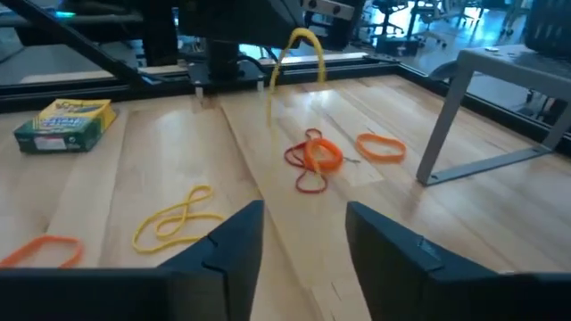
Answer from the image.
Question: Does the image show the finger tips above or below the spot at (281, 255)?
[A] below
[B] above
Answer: B

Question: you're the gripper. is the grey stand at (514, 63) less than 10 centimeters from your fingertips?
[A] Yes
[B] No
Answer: B

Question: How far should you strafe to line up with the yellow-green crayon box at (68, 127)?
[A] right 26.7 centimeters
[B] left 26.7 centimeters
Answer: B

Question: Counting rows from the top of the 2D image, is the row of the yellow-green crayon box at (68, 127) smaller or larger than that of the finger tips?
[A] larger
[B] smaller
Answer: B

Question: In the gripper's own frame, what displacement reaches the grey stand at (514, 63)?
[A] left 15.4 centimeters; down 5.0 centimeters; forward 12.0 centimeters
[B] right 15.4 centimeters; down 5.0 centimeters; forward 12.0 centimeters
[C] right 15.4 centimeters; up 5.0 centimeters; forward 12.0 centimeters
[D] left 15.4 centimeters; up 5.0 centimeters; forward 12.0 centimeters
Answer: C

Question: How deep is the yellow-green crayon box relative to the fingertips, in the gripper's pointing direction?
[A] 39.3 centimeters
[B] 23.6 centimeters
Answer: B

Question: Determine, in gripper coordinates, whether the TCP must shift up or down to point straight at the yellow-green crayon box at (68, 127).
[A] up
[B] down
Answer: B

